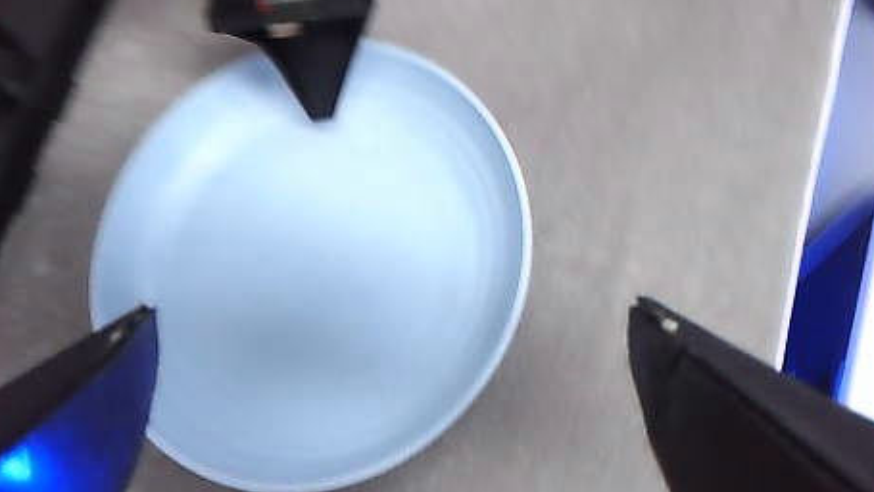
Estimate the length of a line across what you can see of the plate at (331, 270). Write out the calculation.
Actual size ≈ 19.8 cm
Edges: (223, 67), (409, 458)
Size in pixels = sqrt((409 - 223)^2 + (458 - 67)^2) = 433 px
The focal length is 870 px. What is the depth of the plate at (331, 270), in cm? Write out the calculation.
Distance = focal length * actual size / size in pixels = 870 * 19.8 / 433 = 39.8 cm
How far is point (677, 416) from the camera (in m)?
0.114
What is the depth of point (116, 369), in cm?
11.2
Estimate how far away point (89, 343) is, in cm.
11.4
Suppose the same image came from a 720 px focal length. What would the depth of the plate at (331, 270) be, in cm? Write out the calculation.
Distance = focal length * actual size / size in pixels = 720 * 19.8 / 433 = 32.9 cm
